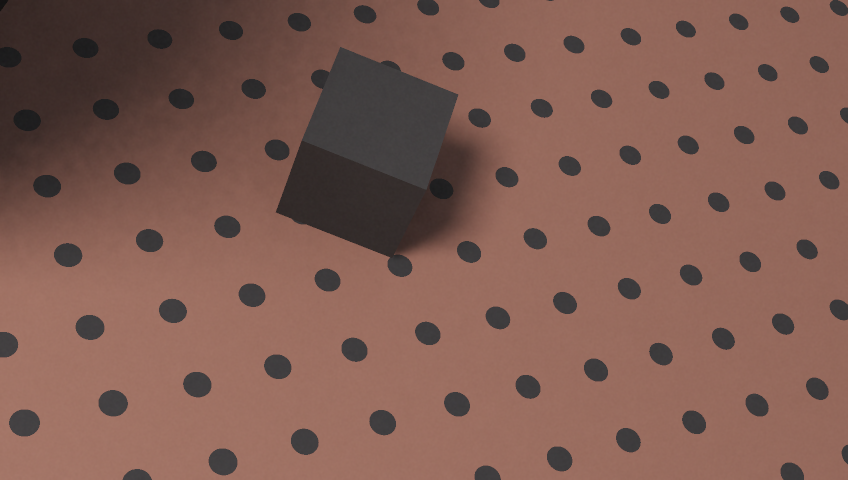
### How far from the camera would you say the block @ (367, 153) is?
56.4 cm

### Can you estimate how far the block @ (367, 153) is from the surface at (394, 179)?
1.4 cm

### Say the depth of the surface at (321, 137).
56.2 cm

### How far away does the surface at (708, 83) sit from the point where this was shot?
70.6 cm

### camera to the surface at (294, 173) distance pls
57.6 cm

